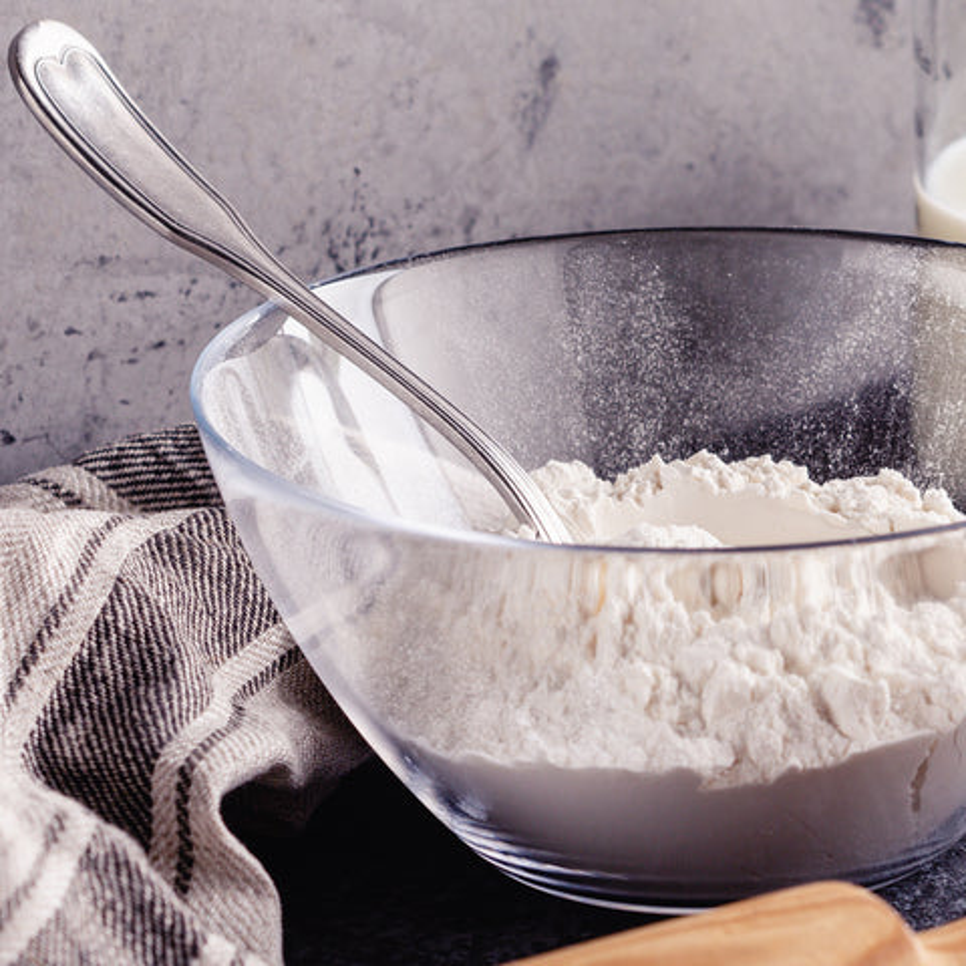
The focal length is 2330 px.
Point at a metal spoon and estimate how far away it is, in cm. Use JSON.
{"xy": [224, 234], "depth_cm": 42.4}
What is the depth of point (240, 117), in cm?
51.0
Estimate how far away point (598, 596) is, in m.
0.352
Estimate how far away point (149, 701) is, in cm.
39.3
